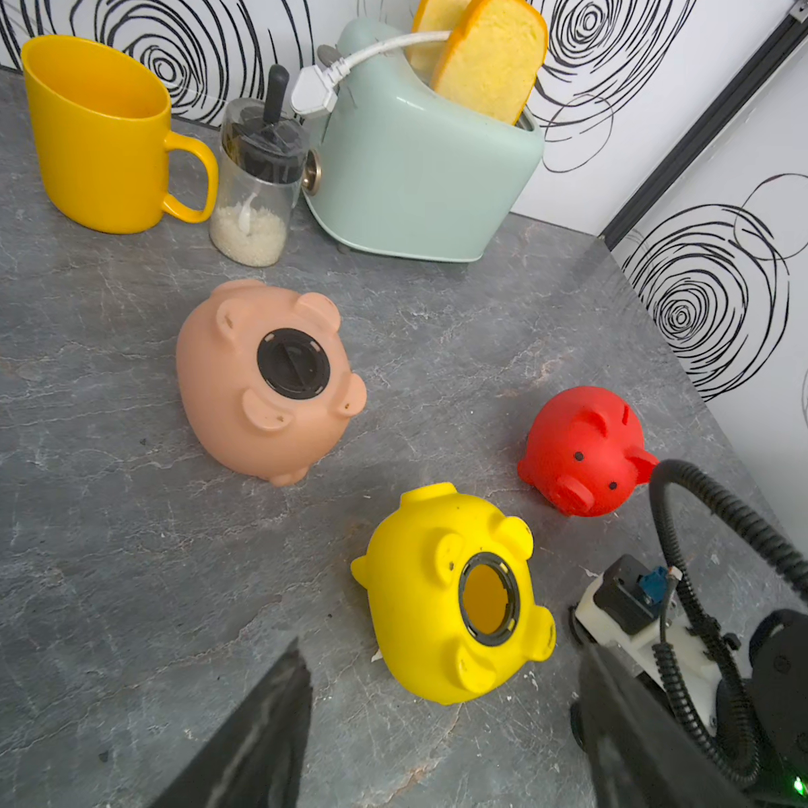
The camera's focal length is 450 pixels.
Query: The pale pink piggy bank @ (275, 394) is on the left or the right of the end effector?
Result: left
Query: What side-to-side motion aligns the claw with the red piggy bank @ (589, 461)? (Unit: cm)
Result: 12.1 centimetres to the right
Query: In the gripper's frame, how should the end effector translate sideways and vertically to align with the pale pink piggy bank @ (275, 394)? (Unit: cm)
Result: 9.5 centimetres to the left / 2.1 centimetres down
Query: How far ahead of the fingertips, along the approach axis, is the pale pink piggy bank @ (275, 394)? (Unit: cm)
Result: 16.9 centimetres
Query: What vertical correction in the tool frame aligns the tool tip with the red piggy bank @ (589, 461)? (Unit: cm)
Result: 11.9 centimetres down
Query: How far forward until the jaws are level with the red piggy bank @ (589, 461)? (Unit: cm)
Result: 25.5 centimetres
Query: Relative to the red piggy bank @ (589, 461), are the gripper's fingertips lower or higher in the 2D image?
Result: lower
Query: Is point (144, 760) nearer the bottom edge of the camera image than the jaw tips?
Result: yes
